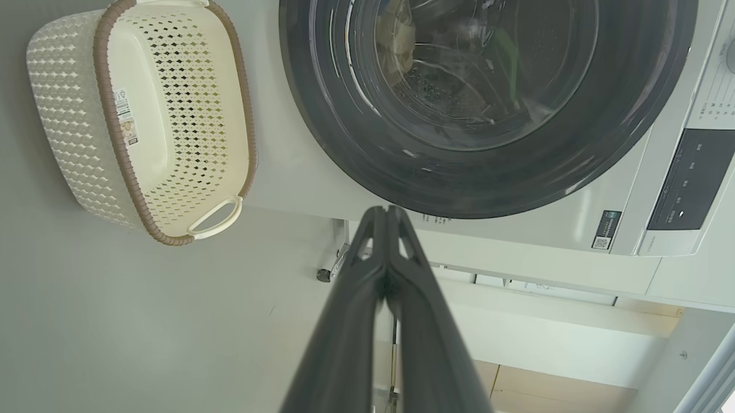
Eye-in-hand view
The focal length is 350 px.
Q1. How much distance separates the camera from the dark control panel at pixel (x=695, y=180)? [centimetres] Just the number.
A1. 44.7

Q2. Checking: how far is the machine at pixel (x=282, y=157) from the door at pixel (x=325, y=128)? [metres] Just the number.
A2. 0.121

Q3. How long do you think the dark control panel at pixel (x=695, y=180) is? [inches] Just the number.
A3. 5.7

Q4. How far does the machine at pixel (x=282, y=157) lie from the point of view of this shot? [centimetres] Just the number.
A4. 55.1

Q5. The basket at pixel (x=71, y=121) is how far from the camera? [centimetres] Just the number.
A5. 31.4

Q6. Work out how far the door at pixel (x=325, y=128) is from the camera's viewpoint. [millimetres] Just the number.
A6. 470

